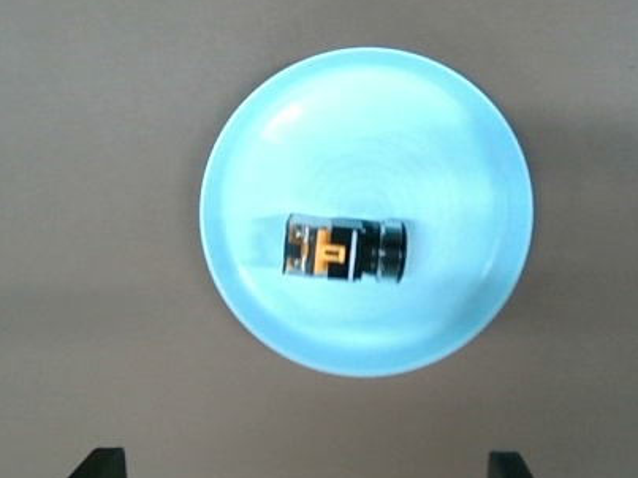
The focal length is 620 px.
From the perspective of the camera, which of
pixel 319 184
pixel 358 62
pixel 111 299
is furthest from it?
pixel 111 299

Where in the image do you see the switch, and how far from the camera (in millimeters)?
[344,247], 327 millimeters

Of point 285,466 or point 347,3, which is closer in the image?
point 347,3

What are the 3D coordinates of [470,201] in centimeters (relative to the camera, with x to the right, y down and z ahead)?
(8.8, -2.1, 35.1)

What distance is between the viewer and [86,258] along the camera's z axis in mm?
374

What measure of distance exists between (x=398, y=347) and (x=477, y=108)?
0.147m

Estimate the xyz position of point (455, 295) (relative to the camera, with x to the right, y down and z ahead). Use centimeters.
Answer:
(8.1, 3.4, 36.3)

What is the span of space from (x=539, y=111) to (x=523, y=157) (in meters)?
0.033

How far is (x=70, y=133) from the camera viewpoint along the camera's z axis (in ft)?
1.179

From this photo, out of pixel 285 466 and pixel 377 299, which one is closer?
pixel 377 299

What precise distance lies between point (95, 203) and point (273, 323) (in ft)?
0.414

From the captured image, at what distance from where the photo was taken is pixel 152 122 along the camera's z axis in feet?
1.169

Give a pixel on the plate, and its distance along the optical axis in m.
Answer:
[467,149], 0.344 m

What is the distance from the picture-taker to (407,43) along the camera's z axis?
342mm

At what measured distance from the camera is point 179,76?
0.351 meters

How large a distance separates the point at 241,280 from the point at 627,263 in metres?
0.232

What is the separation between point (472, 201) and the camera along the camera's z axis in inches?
13.82

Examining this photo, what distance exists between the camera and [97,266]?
14.76 inches

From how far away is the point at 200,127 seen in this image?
356mm
